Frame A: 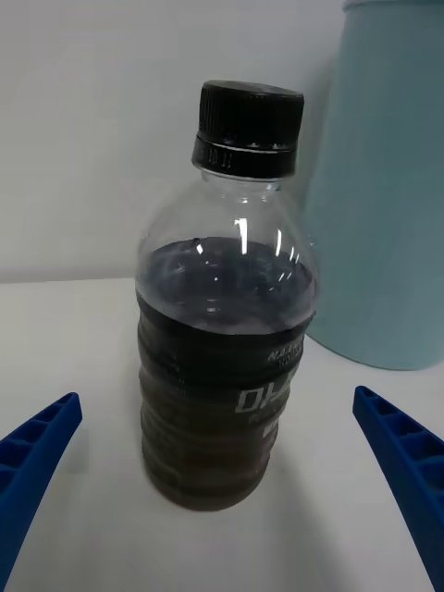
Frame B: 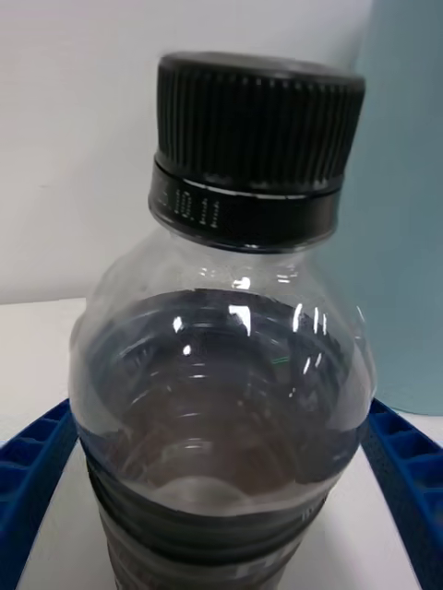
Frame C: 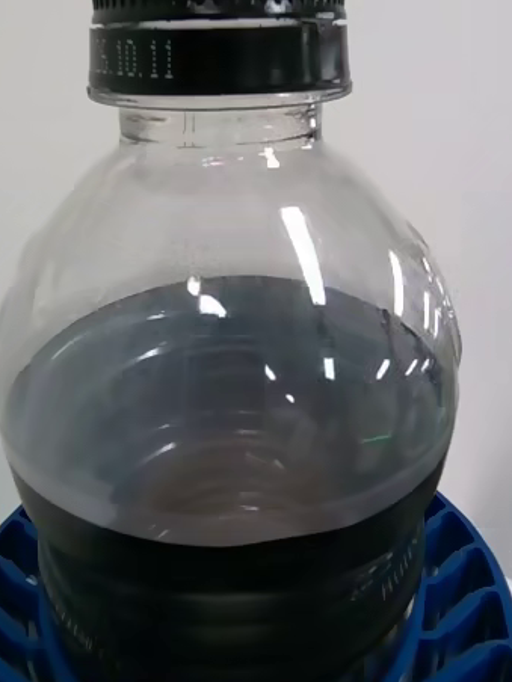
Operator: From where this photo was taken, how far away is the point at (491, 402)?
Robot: about 82 centimeters
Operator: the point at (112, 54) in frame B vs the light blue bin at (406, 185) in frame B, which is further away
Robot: the point at (112, 54) in frame B
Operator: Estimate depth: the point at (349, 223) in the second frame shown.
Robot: about 20 centimeters
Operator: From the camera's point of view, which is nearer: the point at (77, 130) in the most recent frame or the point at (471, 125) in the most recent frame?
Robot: the point at (77, 130) in the most recent frame
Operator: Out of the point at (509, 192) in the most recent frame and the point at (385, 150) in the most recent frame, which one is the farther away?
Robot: the point at (509, 192) in the most recent frame
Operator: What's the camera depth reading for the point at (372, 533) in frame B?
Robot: about 17 centimeters
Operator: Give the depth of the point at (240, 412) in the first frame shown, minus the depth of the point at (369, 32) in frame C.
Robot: -27 centimeters
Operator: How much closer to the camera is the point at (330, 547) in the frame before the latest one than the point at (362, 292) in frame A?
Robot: 9 centimeters
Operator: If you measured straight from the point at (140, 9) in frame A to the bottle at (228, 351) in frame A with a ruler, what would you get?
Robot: about 26 centimeters
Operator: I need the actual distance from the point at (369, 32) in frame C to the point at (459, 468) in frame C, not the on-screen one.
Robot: about 61 centimeters
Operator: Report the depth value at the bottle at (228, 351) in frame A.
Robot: about 11 centimeters
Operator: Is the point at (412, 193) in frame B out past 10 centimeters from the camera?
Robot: yes
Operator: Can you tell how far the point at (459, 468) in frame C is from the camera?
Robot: about 82 centimeters
